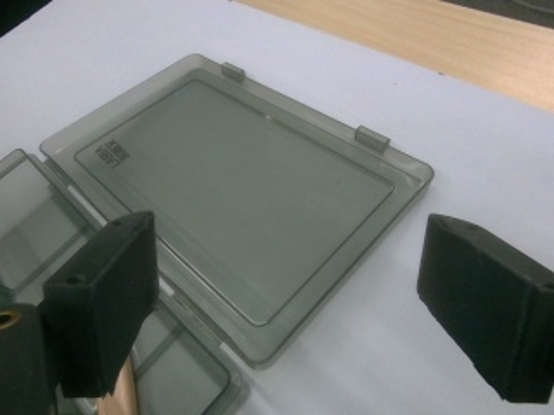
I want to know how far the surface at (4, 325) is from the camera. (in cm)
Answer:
5.9cm.
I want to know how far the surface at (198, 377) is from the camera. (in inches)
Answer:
7.0in.
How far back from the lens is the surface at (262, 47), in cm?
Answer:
29.5cm.
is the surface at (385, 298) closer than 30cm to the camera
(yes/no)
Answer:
Yes.
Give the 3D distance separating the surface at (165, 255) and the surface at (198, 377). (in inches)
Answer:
2.8in.
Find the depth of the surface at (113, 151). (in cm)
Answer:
26.2cm.
